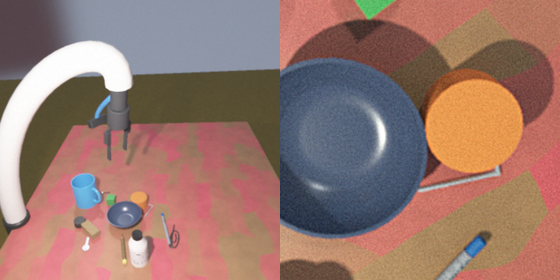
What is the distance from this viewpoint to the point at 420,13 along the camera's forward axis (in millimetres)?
316

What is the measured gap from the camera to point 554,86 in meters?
0.339

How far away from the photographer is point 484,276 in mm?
383

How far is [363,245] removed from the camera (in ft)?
1.202

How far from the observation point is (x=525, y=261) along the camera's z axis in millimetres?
381

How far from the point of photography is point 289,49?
31.7 cm
